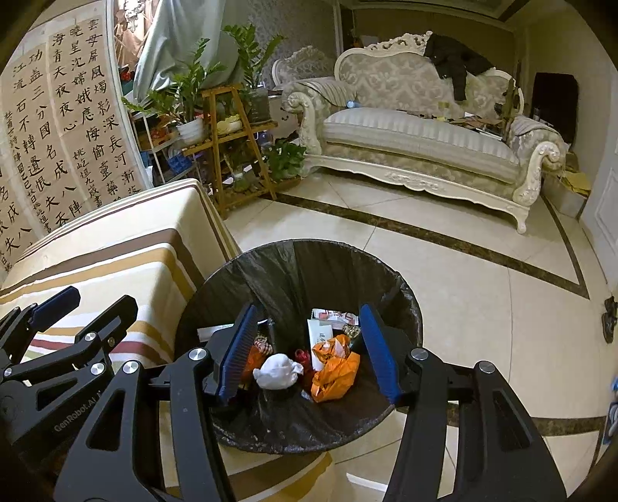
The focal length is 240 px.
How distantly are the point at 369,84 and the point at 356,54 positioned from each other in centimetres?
36.0

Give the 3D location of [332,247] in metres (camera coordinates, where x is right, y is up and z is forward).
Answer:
(0.031, 0.003, 0.326)

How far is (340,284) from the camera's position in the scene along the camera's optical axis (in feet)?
1.10

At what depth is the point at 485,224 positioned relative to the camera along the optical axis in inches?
46.44

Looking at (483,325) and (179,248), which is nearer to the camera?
(179,248)

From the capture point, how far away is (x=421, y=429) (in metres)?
0.04

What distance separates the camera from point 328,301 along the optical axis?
344 mm

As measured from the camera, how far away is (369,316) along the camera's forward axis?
105 millimetres

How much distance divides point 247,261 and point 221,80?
1.54 meters

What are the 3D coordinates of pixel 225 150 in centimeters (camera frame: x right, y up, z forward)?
(-49.0, 57.5, 123.6)

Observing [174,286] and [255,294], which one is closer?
[174,286]

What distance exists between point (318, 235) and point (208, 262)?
2.924 ft

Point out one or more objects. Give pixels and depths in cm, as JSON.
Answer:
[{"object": "black bag", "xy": [309, 246], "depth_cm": 33.6}, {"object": "crumpled white paper wad", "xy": [275, 370], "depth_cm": 23.4}, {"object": "striped table", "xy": [116, 246], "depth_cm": 25.5}, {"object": "orange plastic bag", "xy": [334, 370], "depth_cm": 23.0}]

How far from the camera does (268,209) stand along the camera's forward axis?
1.44m

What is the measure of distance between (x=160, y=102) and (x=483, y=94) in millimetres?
2148

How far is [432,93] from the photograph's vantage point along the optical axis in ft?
4.44

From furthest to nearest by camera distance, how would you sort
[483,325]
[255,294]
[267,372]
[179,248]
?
[483,325], [255,294], [179,248], [267,372]

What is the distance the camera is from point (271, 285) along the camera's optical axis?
0.33 metres
